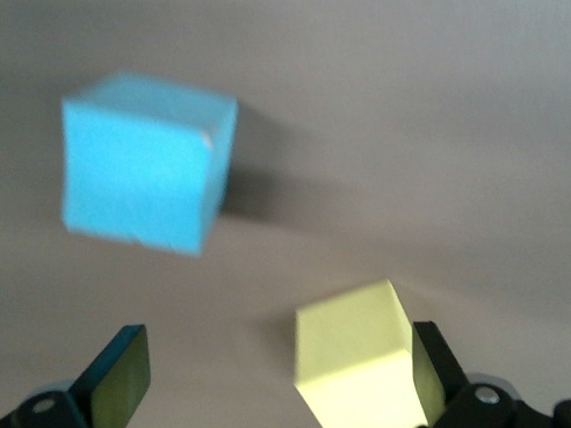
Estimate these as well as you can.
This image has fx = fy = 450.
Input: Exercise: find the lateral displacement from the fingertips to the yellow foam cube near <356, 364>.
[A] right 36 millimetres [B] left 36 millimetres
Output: [A] right 36 millimetres
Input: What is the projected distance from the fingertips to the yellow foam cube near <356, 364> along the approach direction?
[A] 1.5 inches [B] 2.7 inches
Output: [B] 2.7 inches
